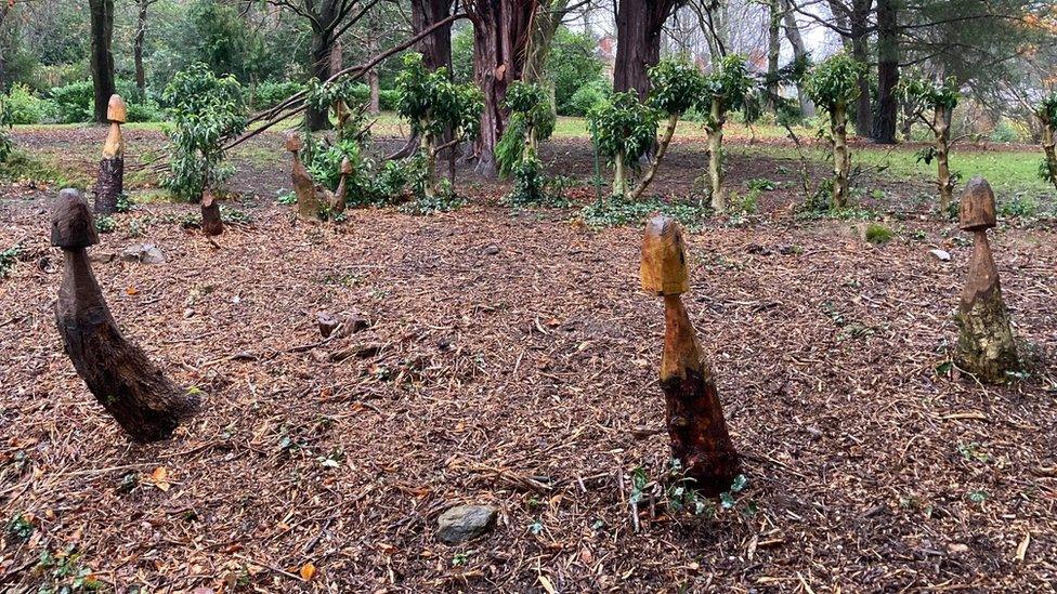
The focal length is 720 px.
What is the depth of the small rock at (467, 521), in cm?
230.9
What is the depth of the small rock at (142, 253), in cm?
514.5
